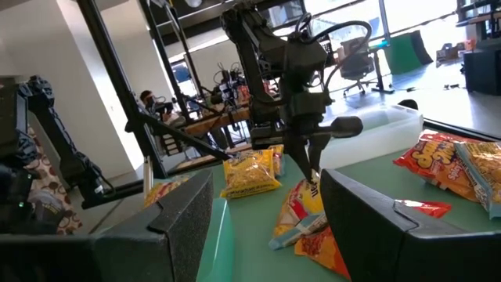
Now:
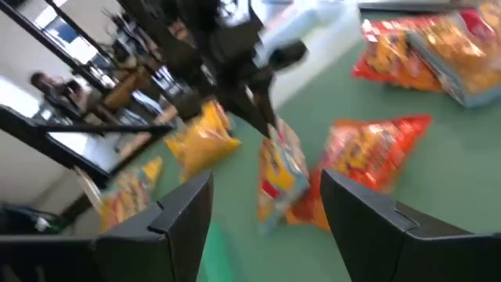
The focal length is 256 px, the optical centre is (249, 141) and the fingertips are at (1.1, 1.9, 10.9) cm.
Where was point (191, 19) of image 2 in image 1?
[286, 80]
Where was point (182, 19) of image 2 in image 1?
[280, 77]
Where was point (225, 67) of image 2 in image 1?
[294, 119]
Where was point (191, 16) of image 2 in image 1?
[287, 78]
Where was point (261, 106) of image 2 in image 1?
[312, 155]
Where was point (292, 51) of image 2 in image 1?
[351, 124]
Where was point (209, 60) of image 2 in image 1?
[285, 111]
